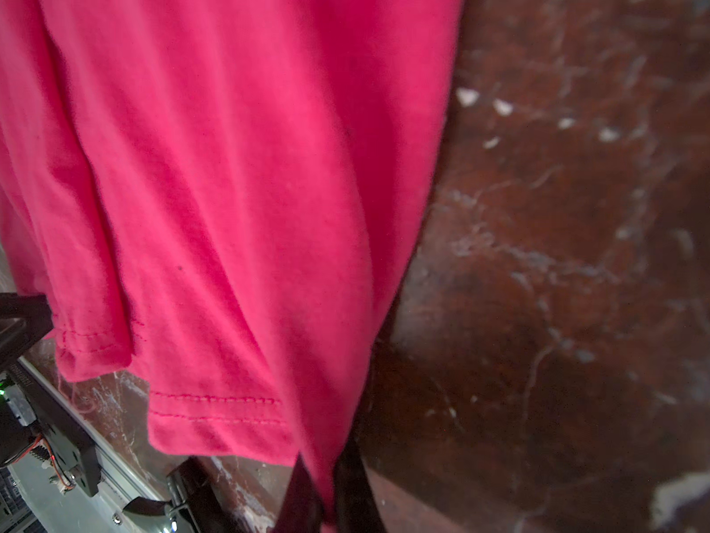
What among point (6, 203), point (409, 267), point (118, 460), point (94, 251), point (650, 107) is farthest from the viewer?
point (118, 460)

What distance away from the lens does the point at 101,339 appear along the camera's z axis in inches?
4.26

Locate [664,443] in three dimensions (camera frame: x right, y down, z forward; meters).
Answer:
(0.057, 0.031, 0.061)

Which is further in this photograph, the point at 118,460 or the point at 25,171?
the point at 118,460

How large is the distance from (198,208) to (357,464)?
2.95 inches

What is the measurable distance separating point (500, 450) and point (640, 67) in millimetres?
74

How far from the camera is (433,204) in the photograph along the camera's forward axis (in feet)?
0.210

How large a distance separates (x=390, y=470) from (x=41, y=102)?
0.499 ft

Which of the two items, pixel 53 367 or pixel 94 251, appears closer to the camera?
pixel 94 251

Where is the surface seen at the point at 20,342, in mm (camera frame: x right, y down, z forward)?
(-175, 37, 139)

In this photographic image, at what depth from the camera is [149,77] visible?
70mm

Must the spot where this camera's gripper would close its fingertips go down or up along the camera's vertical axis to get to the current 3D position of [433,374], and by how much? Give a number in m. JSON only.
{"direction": "up", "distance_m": 0.026}

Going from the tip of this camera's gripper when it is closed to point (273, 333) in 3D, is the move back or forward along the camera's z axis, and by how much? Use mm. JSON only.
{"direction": "back", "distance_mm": 22}

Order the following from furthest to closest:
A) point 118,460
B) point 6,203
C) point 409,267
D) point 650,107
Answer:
point 118,460 > point 6,203 > point 409,267 > point 650,107

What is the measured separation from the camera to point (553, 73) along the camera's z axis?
0.169ft

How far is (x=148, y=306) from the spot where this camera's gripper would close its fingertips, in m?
0.073

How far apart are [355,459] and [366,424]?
0.015 meters

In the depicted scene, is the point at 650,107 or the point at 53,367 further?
the point at 53,367

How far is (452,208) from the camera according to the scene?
0.063m

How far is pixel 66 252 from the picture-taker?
3.96 inches

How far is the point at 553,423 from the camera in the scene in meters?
0.068

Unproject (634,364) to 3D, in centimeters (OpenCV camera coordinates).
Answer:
(5.0, 1.7, 5.9)

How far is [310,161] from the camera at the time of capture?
60mm

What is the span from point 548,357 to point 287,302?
5.6 cm

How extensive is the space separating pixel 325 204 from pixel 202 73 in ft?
0.130

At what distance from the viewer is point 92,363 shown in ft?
0.362

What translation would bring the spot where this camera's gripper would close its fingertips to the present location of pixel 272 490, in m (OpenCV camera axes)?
(-0.025, 0.038, 0.030)
